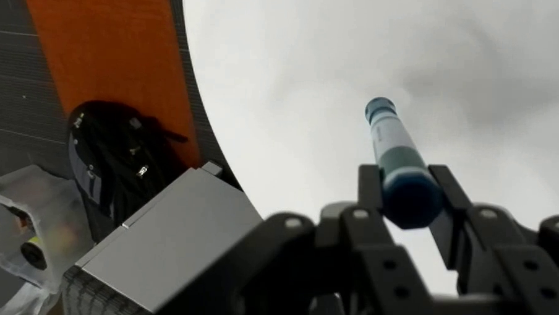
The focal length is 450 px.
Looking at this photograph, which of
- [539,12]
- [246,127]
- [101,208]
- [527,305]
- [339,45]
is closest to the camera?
[527,305]

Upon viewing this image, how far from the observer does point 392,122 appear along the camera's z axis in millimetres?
212

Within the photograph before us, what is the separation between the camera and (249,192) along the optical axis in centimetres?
43.2

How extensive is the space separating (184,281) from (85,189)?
0.617 meters

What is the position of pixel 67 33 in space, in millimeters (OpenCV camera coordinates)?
(-694, -411, 1551)

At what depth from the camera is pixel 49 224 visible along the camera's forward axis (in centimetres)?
186.5

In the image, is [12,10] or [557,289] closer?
[557,289]

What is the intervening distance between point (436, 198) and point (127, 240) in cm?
116.6

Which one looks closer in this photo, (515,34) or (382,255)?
(382,255)

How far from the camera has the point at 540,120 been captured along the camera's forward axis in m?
0.289

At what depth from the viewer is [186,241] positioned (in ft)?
4.039

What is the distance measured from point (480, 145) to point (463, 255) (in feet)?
0.684

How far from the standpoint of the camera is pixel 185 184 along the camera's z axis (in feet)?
4.561

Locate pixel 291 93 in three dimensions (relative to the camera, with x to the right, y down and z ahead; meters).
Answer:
(0.010, -0.051, 0.362)

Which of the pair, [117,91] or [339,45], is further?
[117,91]

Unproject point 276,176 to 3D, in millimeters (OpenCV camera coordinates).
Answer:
(-2, 17, 410)

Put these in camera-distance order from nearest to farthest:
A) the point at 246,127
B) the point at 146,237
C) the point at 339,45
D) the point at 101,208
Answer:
the point at 339,45 < the point at 246,127 < the point at 146,237 < the point at 101,208

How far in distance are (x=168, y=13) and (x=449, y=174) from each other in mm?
1293

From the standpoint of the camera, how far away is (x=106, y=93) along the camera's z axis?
1.597 metres

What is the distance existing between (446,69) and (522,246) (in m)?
0.222

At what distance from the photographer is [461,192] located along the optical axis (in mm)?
141

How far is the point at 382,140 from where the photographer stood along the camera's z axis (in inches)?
7.60

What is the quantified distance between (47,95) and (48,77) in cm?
9.1
